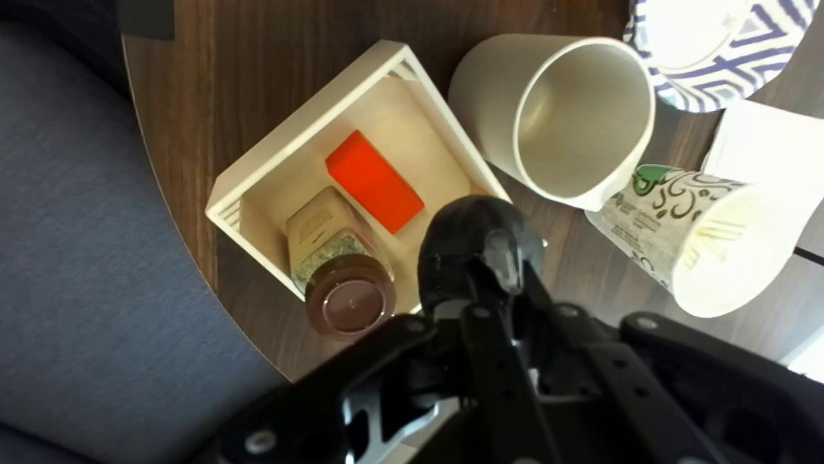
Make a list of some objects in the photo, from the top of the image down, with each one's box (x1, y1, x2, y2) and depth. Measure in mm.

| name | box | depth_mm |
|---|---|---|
| patterned paper plate | [624, 0, 819, 113] | 338 |
| gray chair | [0, 23, 286, 464] | 947 |
| paper cup | [449, 34, 655, 211] | 291 |
| white box | [206, 41, 509, 313] | 293 |
| white napkin | [702, 101, 824, 242] | 410 |
| red block | [326, 131, 424, 234] | 276 |
| paper cup | [586, 165, 795, 318] | 295 |
| spice jar | [286, 186, 393, 293] | 256 |

